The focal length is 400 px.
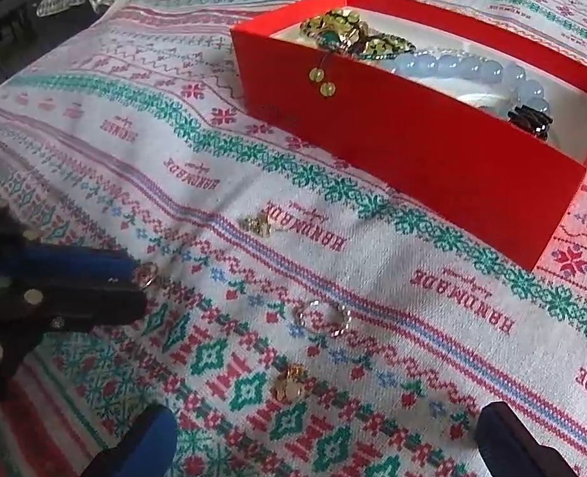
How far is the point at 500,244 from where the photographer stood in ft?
0.462

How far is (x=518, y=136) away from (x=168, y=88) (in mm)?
206

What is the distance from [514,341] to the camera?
4.59 inches

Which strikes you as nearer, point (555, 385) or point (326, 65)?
point (555, 385)

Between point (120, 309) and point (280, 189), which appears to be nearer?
point (120, 309)

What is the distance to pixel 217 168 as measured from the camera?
19.4cm

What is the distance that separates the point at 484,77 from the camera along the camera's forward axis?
16.2cm

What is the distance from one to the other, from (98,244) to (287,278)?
0.312ft

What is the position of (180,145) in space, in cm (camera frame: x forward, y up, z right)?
(20.8, 5.2, -6.3)

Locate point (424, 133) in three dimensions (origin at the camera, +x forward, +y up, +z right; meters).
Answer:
(0.139, 0.041, 0.048)

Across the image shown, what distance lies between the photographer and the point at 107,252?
0.153 m

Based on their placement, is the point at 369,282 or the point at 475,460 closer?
the point at 475,460

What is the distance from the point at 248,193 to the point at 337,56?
72 mm

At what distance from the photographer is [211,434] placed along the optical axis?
0.368 ft

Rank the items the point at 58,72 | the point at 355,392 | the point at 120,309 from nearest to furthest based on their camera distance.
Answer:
the point at 355,392 → the point at 120,309 → the point at 58,72

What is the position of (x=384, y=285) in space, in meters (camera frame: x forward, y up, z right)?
(0.140, -0.017, 0.033)

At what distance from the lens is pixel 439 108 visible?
12.6cm

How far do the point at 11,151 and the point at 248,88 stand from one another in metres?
0.198

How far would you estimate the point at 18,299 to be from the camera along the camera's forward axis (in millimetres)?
103

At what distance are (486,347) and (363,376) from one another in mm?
43

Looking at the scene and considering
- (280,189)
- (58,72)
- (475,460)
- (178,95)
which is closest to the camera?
(475,460)

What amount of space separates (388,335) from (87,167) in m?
0.190

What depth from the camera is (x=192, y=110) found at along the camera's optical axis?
0.222 metres
